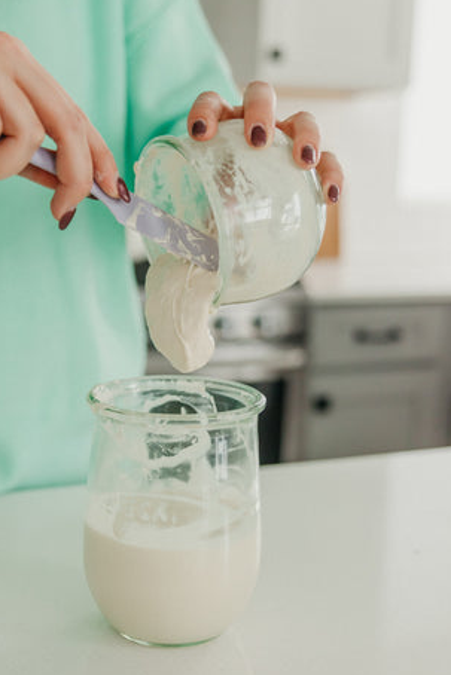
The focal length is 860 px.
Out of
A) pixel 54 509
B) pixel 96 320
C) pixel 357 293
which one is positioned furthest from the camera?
pixel 357 293

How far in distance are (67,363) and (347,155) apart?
2.20m

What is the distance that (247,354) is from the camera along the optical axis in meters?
2.16

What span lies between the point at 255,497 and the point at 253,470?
0.02 m

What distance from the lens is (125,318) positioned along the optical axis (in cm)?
92

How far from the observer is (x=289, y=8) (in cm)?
237

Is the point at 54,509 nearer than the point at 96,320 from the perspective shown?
Yes

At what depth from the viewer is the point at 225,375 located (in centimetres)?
213

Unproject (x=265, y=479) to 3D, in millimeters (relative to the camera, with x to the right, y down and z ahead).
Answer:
(39, 138, 839)

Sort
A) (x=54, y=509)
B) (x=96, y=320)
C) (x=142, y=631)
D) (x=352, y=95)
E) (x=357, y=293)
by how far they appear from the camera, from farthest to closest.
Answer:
(x=352, y=95), (x=357, y=293), (x=96, y=320), (x=54, y=509), (x=142, y=631)

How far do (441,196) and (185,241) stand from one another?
2802 millimetres

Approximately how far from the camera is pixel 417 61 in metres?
3.06

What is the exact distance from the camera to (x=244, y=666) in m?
0.50

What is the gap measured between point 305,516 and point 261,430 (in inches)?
58.3

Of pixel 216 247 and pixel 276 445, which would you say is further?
pixel 276 445

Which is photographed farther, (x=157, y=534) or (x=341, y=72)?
(x=341, y=72)

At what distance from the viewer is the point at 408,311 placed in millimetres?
2300

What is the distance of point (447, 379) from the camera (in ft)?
7.95

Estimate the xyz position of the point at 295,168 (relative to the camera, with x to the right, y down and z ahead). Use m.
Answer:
(0.05, -0.11, 0.57)

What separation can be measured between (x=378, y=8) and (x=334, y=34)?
0.55 feet

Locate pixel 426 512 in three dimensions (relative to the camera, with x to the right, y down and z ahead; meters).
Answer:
(0.18, 0.15, 0.76)

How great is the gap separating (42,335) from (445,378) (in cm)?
177

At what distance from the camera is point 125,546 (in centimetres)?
51
